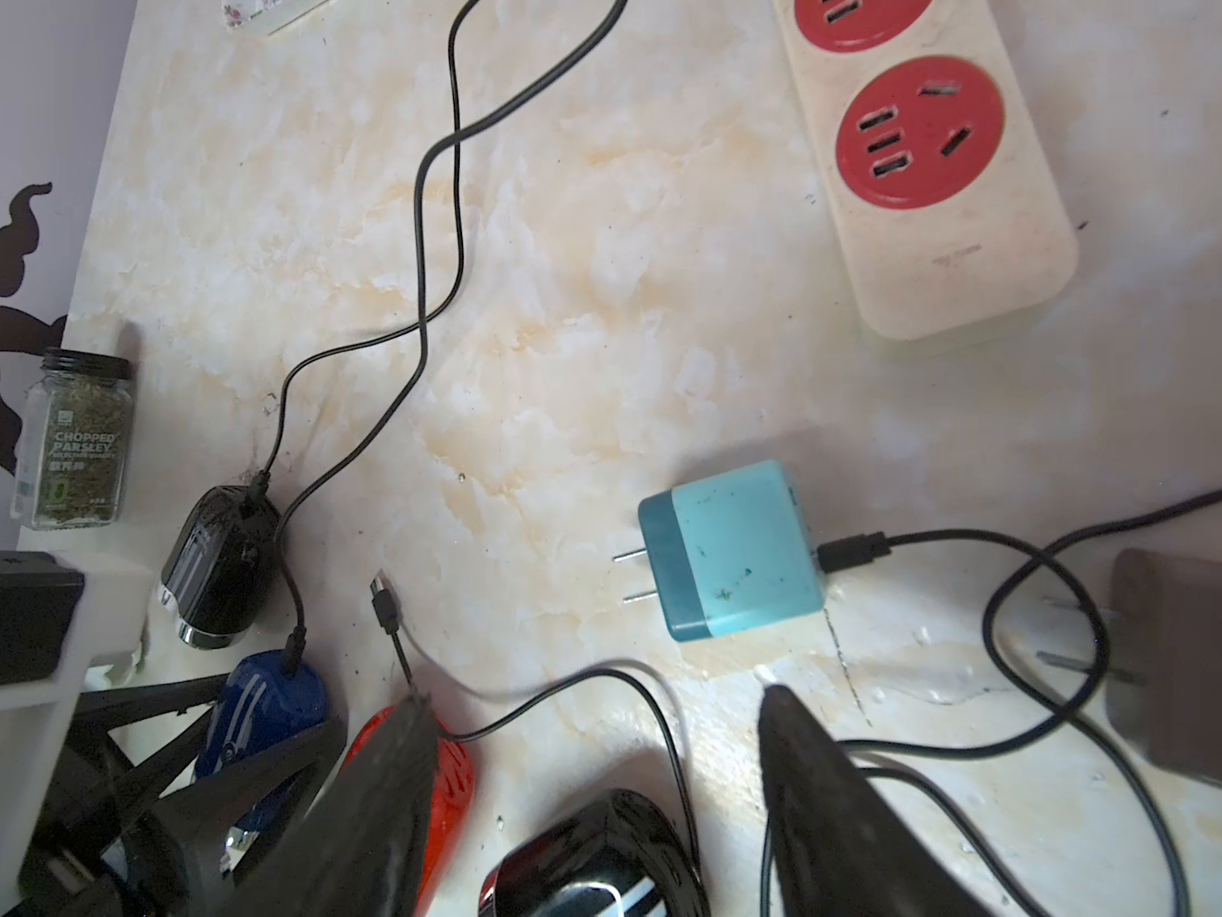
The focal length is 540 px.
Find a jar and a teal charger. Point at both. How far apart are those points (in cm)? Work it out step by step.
Jar: pixel (75, 434), depth: about 34.7 cm
Teal charger: pixel (726, 538), depth: about 15.7 cm
Difference across the image: about 37.0 cm
Depth difference = 34.7 - 15.7 = 19.0 cm
Total distance = sqrt(difference across the image^2 + depth difference^2) = sqrt(37.0^2 + 19.0^2) = 41.6 cm
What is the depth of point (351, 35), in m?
0.303
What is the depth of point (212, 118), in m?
0.364
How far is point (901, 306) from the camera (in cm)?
14.0
